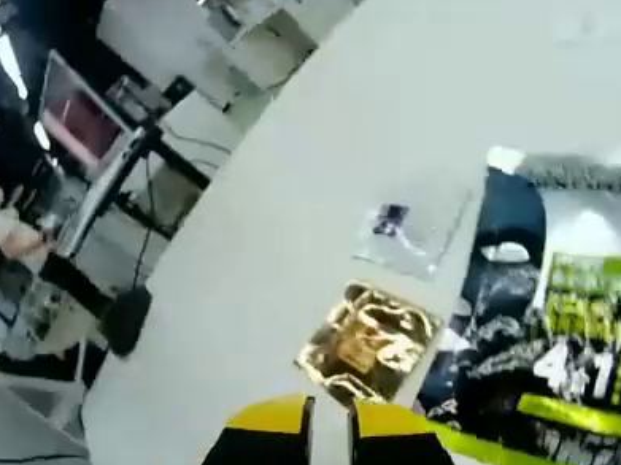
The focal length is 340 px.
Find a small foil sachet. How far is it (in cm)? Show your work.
Pixel: (370, 343)
Opposite edges: (332, 394), (400, 298)
Apparent size = √((400 − 332)² + (394 − 298)²) = 118 px
Real size ≈ 6.3 cm
Depth = focal length × real size ÷ apparent size = 340 × 6.3 ÷ 118 = 18.2 cm
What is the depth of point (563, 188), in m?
0.140
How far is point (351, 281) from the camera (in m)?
0.205
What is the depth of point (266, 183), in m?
0.361
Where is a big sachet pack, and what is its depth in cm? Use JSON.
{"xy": [569, 354], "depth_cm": 10.2}
